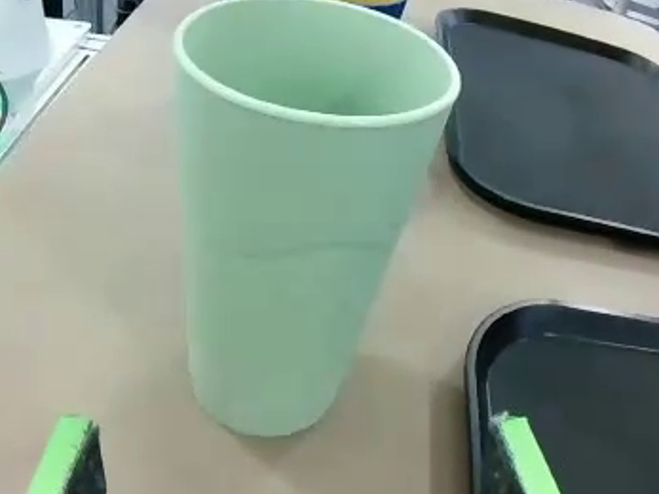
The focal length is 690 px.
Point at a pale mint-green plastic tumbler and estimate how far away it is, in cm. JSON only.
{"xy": [335, 78], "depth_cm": 24.6}
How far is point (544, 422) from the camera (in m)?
0.297
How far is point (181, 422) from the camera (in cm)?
28.0
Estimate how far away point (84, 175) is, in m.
0.399
